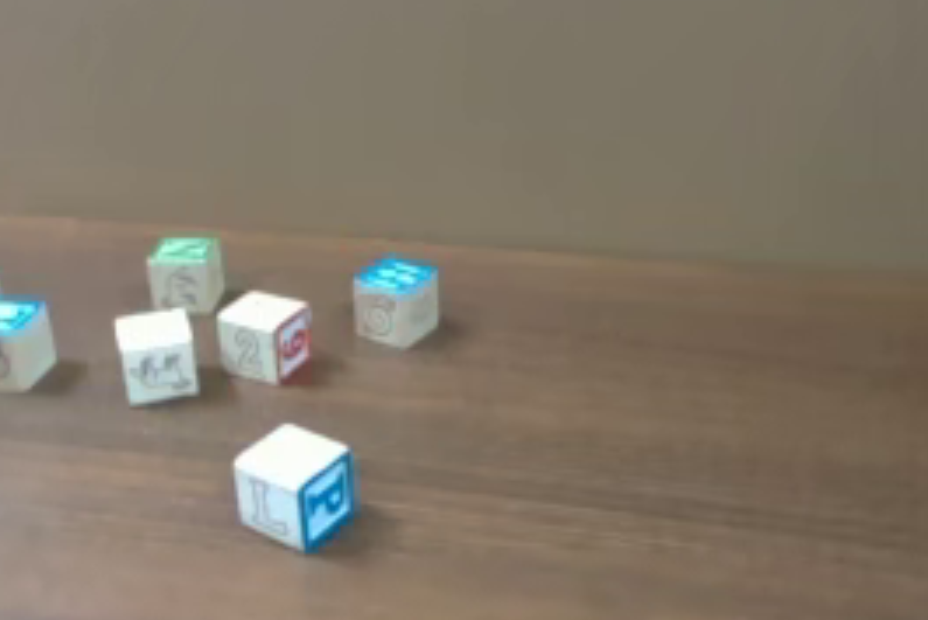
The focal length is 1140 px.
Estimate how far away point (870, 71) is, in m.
0.576
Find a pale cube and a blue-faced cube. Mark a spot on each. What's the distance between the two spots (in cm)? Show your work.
Pale cube: at (152, 334), depth ≈ 49.2 cm
Blue-faced cube: at (292, 467), depth ≈ 40.0 cm
Difference in the image plane ≈ 8.8 cm
Depth difference = 49.2 - 40.0 = 9.2 cm
Total distance = √(difference in the image plane² + depth difference²) = √(8.8² + 9.2²) = 12.7 cm
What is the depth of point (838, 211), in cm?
61.1
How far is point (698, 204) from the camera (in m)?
0.623
